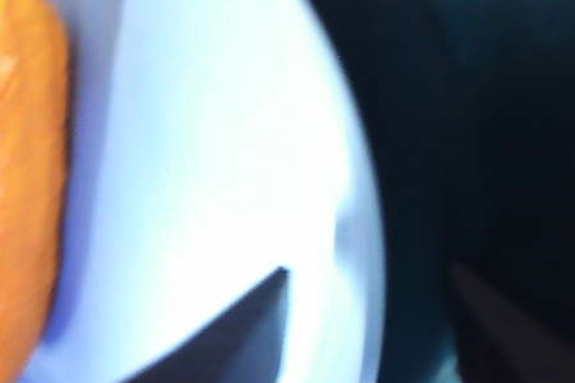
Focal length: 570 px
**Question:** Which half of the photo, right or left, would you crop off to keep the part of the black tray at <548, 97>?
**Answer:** Left

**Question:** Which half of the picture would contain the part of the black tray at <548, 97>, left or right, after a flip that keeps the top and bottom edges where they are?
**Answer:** Left

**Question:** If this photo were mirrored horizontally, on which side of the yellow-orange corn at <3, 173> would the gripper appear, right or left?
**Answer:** Left

